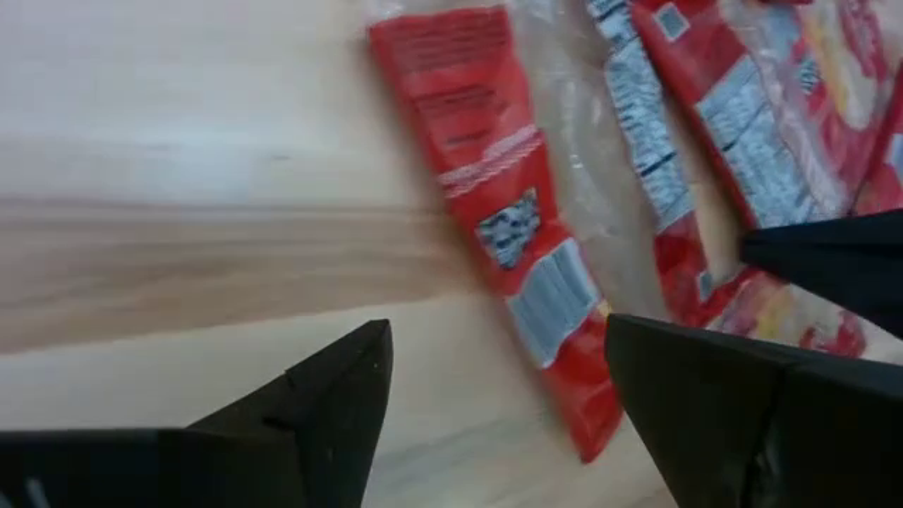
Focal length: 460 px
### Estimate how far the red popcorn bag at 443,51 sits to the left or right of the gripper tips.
1.4 cm to the left to line up with the red popcorn bag at 443,51.

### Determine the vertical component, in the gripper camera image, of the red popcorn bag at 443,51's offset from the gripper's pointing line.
Roughly 6.7 cm up.

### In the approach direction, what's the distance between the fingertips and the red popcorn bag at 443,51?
5.0 cm.

